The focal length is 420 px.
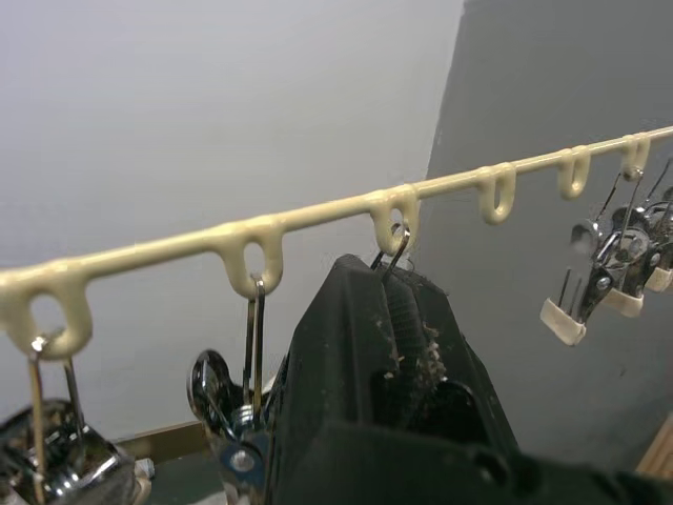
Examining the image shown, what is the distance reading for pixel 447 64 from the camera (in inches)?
34.42

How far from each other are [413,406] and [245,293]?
0.05m

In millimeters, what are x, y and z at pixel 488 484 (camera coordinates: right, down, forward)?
(17, 26, 46)

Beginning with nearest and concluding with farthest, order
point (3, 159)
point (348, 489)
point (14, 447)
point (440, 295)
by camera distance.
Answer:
point (348, 489) → point (440, 295) → point (14, 447) → point (3, 159)

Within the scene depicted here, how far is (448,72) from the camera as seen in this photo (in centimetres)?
88.3

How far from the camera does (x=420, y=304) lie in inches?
3.04

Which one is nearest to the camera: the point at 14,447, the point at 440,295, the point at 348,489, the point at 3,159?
the point at 348,489

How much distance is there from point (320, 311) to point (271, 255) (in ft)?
0.07

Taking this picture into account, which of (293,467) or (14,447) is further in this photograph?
(14,447)

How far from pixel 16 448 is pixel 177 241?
8.7 cm

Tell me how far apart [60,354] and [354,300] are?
0.06 m

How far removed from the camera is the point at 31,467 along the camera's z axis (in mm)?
106

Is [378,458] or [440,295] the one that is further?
[440,295]

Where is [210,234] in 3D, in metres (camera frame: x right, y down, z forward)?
(-0.026, -0.004, 0.086)

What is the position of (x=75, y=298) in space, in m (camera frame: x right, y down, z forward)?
(-0.051, 0.009, 0.080)

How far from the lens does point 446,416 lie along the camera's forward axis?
6.3cm

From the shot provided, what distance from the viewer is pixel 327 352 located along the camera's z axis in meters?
0.07

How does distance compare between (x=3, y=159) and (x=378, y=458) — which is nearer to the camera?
(x=378, y=458)

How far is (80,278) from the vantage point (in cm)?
8.0

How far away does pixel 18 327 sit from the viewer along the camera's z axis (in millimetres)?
80

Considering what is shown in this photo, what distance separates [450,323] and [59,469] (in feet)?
0.39

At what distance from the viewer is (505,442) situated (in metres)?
0.06

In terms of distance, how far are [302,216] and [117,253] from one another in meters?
0.04
